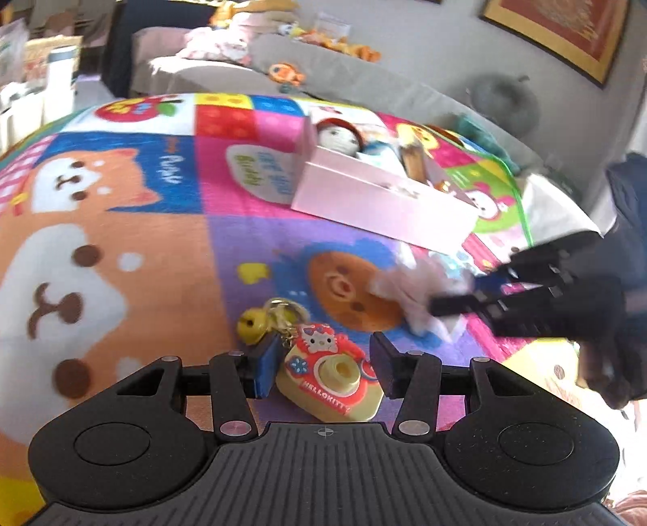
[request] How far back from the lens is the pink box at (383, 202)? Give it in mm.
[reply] 286 mm.
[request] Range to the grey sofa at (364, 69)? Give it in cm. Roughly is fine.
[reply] 122 cm.
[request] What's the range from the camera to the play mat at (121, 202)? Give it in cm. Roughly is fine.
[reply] 20 cm.
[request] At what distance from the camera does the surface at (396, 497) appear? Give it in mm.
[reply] 40 mm.
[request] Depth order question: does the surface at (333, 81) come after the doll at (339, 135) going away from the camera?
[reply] Yes.
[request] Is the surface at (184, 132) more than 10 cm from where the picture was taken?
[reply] Yes.
